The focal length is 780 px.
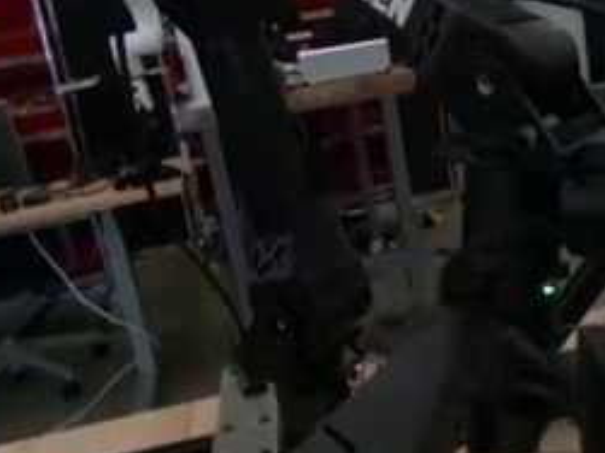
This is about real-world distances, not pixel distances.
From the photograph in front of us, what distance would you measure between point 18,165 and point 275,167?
2.942 metres

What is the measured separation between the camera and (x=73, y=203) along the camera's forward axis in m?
2.686

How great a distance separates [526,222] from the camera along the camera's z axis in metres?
0.406

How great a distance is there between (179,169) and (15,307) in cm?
124.6

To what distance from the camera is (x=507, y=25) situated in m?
0.395

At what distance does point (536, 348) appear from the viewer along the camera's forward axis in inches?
16.66

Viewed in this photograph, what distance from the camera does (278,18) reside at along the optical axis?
0.544 metres

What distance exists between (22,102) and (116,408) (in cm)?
137.9

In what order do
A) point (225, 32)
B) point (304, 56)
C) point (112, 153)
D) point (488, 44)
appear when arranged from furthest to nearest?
point (112, 153) → point (304, 56) → point (225, 32) → point (488, 44)

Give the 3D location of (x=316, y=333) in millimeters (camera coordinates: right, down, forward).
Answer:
(12, 75, 552)

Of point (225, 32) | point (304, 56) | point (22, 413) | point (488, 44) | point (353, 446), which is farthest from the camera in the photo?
point (22, 413)

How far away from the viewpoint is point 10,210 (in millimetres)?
2763

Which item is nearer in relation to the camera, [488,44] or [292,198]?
[488,44]

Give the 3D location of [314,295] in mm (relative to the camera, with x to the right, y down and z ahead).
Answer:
(10, 47, 544)

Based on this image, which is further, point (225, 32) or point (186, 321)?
point (186, 321)

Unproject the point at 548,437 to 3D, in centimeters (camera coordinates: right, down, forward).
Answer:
(17.9, 15.4, 54.8)

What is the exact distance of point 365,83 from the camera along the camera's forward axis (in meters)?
2.459

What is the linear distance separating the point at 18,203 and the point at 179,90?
0.713m

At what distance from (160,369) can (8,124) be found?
1138 millimetres

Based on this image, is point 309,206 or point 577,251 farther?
point 309,206

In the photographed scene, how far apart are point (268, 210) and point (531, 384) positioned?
22.2cm

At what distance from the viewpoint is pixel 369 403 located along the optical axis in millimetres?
79

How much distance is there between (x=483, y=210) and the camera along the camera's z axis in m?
0.415
